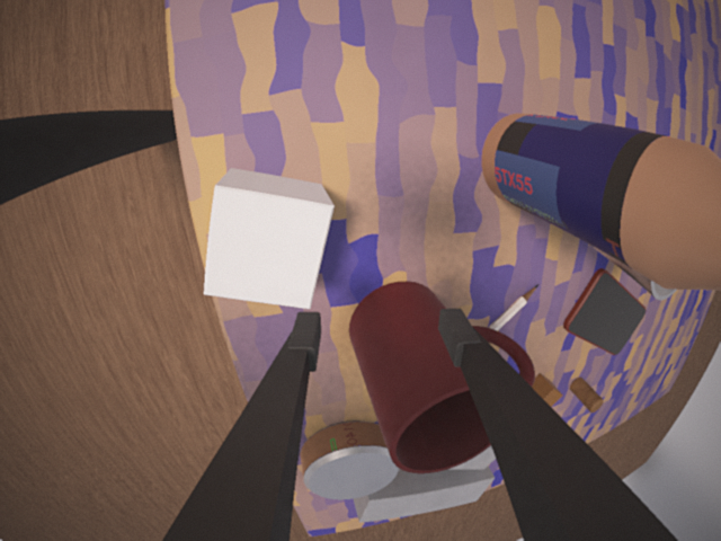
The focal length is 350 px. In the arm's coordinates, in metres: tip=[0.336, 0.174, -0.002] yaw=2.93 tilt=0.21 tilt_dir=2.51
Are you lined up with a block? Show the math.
Block: at (423, 494)
Spot straight below the gripper: (341, 239)
Offset right in the image ≈ 0.066 m
Offset up in the image ≈ -0.253 m
Image right, in the arm's axes = (cos(yaw), sin(yaw)) = (cos(2.93), sin(2.93)) = (-0.978, 0.210)
Image up, in the arm's axes = (-sin(yaw), cos(yaw)) = (-0.210, -0.978)
Move = offset right × image right + offset up × image up = 0.066 × (-0.978, 0.210) + (-0.253) × (-0.210, -0.978) = (-0.011, 0.261) m
Target = tip + move = (0.336, 0.174) + (-0.011, 0.261) = (0.325, 0.435) m
Distance to move = √((-0.011)² + 0.261²) = 0.261 m
Lined up (within 0.02 m)? 0.261 ≥ 0.02, so no
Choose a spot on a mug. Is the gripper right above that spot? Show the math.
Mug: at (420, 378)
Spot straight below the gripper: (341, 239)
Offset right in the image ≈ 0.020 m
Offset up in the image ≈ -0.037 m
Image right, in the arm's axes = (cos(yaw), sin(yaw)) = (cos(2.93), sin(2.93)) = (-0.978, 0.210)
Image up, in the arm's axes = (-sin(yaw), cos(yaw)) = (-0.210, -0.978)
Move = offset right × image right + offset up × image up = 0.020 × (-0.978, 0.210) + (-0.037) × (-0.210, -0.978) = (-0.012, 0.040) m
Target = tip + move = (0.336, 0.174) + (-0.012, 0.040) = (0.324, 0.214) m
Distance to move = √((-0.012)² + 0.040²) = 0.042 m
Lined up (within 0.02 m)? 0.042 ≥ 0.02, so no
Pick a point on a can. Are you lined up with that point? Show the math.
Can: at (347, 461)
Spot straight below the gripper: (341, 239)
Offset right in the image ≈ -0.007 m
Offset up in the image ≈ -0.168 m
Image right, in the arm's axes = (cos(yaw), sin(yaw)) = (cos(2.93), sin(2.93)) = (-0.978, 0.210)
Image up, in the arm's axes = (-sin(yaw), cos(yaw)) = (-0.210, -0.978)
Move = offset right × image right + offset up × image up = -0.007 × (-0.978, 0.210) + (-0.168) × (-0.210, -0.978) = (0.042, 0.163) m
Target = tip + move = (0.336, 0.174) + (0.042, 0.163) = (0.378, 0.337) m
Distance to move = √(0.042² + 0.163²) = 0.168 m
Lined up (within 0.02 m)? 0.168 ≥ 0.02, so no
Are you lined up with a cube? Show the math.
Cube: at (266, 238)
Spot straight below the gripper: (341, 239)
Offset right in the image ≈ -0.041 m
Offset up in the image ≈ 0.023 m
Image right, in the arm's axes = (cos(yaw), sin(yaw)) = (cos(2.93), sin(2.93)) = (-0.978, 0.210)
Image up, in the arm's axes = (-sin(yaw), cos(yaw)) = (-0.210, -0.978)
Move = offset right × image right + offset up × image up = -0.041 × (-0.978, 0.210) + 0.023 × (-0.210, -0.978) = (0.035, -0.031) m
Target = tip + move = (0.336, 0.174) + (0.035, -0.031) = (0.371, 0.143) m
Distance to move = √(0.035² + (-0.031)²) = 0.047 m
Lined up (within 0.02 m)? 0.047 ≥ 0.02, so no
